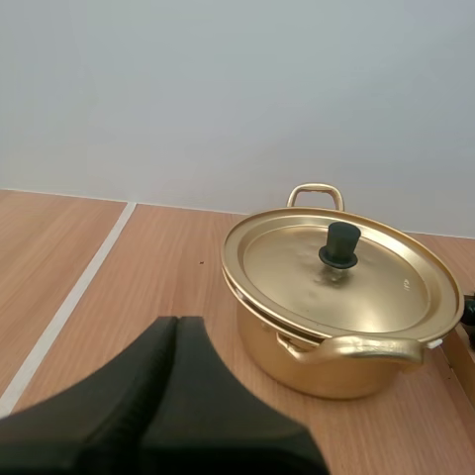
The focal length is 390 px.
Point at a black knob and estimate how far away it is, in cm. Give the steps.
Position in the image: (337, 254)
Opposite edges: (334, 267), (348, 224)
Apparent span = sqrt((348 - 334)^2 + (267 - 224)^2) = 45 px
Real span: about 3.2 cm
Distance from the camera = focal length * real span / apparent span = 390 * 3.2 / 45 = 27.7 cm
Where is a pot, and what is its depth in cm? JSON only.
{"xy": [346, 301], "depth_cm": 24.7}
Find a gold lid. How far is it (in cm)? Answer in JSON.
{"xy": [399, 292], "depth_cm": 26.0}
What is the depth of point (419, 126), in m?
0.422
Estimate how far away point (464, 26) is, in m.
0.370
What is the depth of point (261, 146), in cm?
45.2
